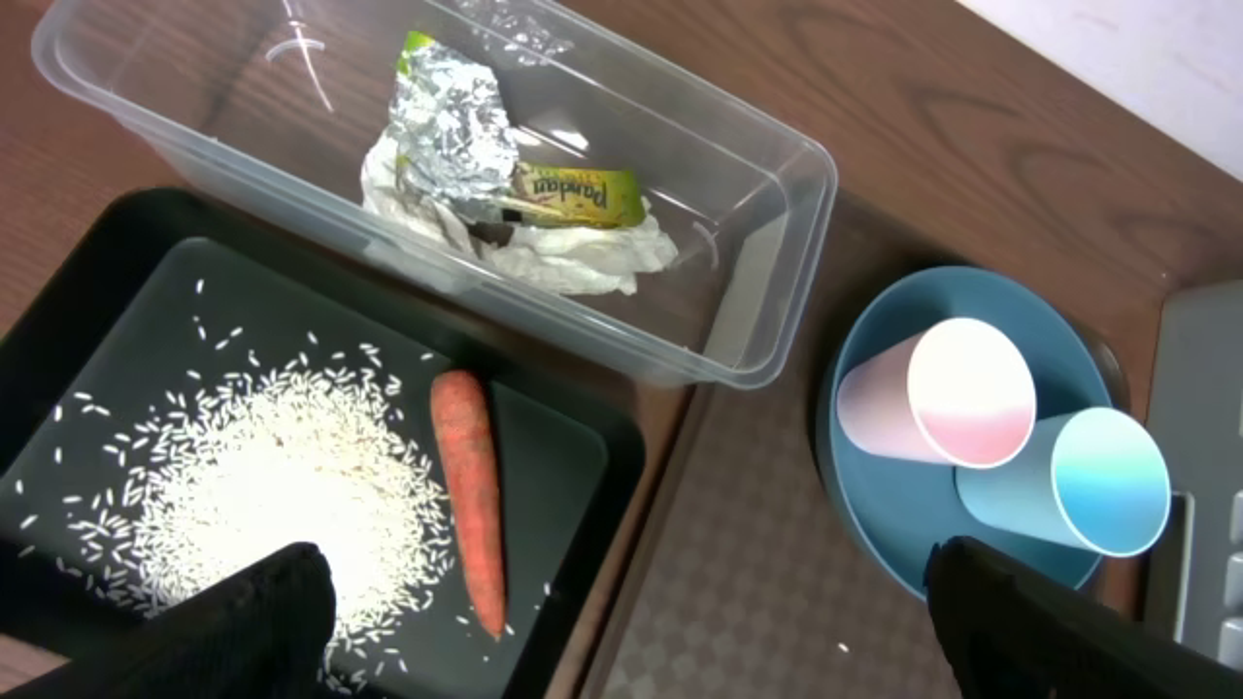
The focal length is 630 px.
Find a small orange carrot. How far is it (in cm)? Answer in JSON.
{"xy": [459, 406], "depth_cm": 30.9}
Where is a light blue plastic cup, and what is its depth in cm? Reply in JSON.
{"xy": [1098, 498], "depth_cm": 35.1}
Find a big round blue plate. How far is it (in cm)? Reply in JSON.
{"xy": [896, 496], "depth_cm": 38.7}
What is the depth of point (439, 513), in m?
0.32
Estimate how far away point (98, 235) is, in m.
0.29
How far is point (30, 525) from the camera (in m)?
0.28
